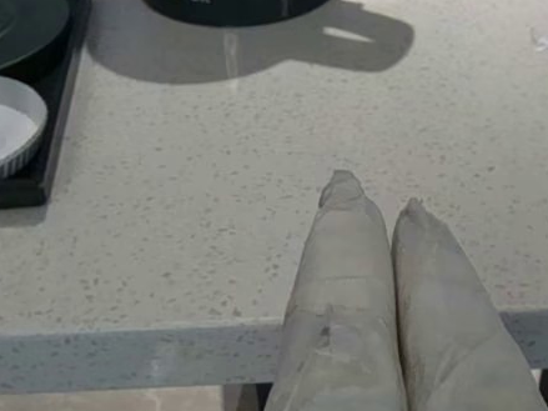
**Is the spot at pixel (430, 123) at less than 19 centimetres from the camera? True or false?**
False.

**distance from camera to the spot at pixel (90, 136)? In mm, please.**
Somewhere near 446 millimetres.

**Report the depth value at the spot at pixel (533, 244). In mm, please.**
It's about 364 millimetres away.

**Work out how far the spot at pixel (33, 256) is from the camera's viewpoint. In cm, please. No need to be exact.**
The depth is 37 centimetres.

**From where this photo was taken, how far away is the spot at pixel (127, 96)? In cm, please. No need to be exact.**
Maybe 47 centimetres.

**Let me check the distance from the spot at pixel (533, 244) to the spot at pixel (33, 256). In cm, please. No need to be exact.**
Best guess: 23 centimetres.

